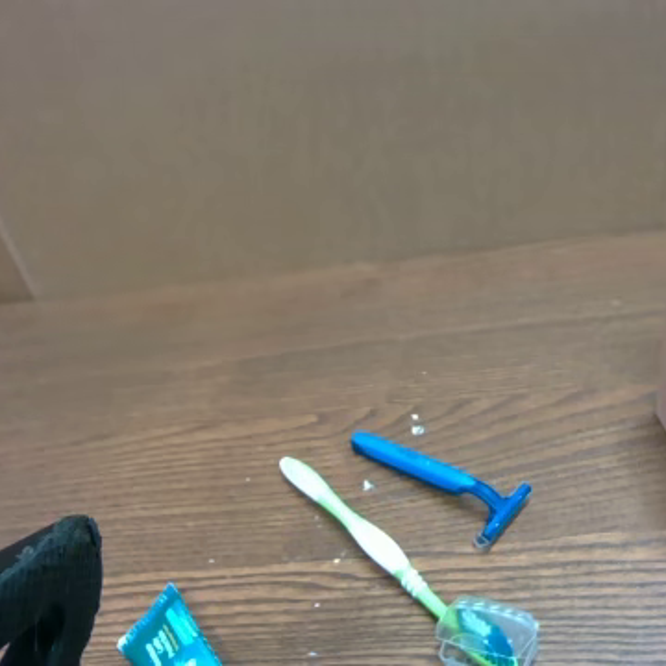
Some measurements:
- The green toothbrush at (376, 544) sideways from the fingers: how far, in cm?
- left 1.2 centimetres
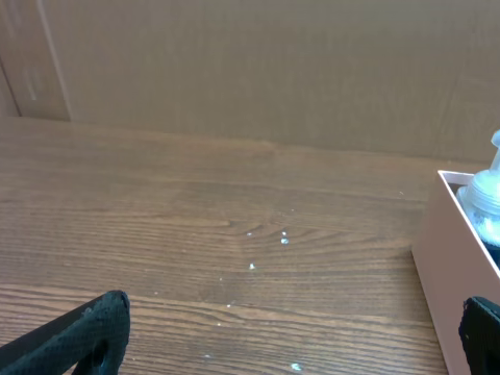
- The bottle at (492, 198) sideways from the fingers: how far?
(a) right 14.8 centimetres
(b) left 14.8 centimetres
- (a)
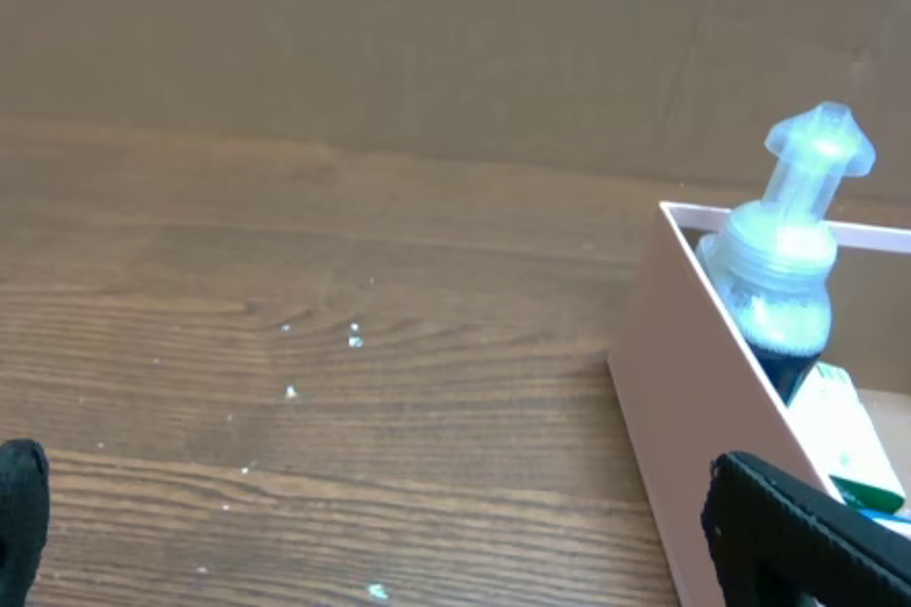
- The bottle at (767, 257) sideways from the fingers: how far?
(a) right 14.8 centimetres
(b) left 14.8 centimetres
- (a)
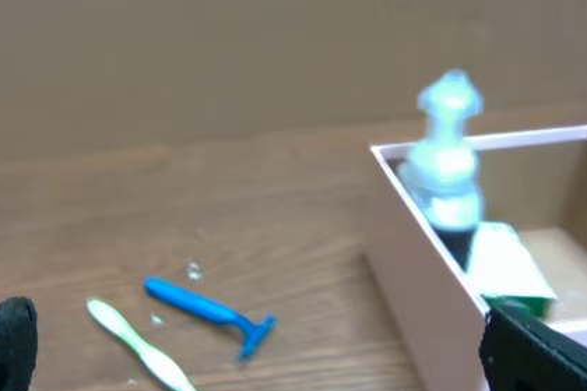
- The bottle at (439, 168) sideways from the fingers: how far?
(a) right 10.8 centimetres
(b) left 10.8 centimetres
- (a)
